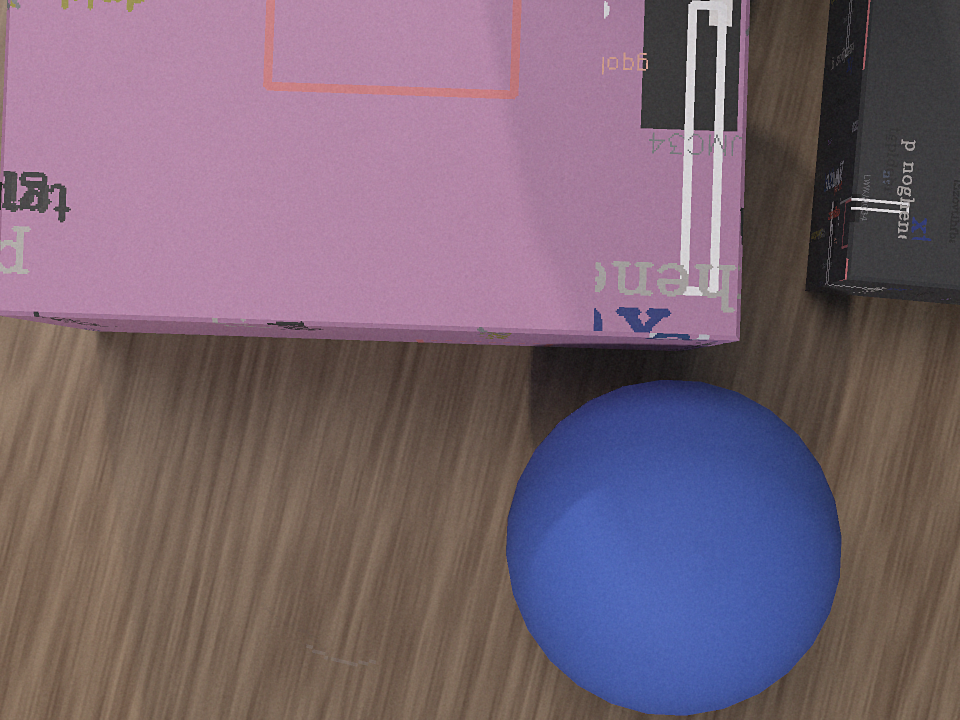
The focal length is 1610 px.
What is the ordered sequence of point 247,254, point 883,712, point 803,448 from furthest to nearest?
1. point 883,712
2. point 803,448
3. point 247,254

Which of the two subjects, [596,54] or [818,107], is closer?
[596,54]

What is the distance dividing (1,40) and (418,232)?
132 millimetres

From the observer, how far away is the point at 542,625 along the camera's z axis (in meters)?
0.31

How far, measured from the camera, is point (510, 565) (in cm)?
31.7

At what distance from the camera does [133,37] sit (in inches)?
11.05

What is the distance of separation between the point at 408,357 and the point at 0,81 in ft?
0.36

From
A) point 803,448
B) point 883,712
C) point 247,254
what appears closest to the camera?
point 247,254

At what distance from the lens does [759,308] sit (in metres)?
0.36

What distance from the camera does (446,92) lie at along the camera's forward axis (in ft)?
0.92

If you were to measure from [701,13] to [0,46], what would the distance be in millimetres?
164

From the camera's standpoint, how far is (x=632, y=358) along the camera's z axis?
357 mm

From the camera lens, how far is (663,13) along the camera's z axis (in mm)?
282

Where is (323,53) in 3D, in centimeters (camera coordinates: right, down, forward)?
(-2.7, -5.4, 28.1)

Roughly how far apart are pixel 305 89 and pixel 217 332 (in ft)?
0.24

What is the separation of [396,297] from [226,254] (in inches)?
1.20

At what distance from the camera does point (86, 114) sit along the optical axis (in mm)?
280

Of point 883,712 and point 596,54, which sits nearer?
point 596,54

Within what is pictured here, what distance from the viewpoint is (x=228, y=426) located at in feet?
1.17

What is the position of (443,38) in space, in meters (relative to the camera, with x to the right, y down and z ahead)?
(-0.006, -0.056, 0.281)

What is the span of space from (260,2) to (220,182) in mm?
32

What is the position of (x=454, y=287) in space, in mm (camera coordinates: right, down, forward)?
(-4, -13, 280)
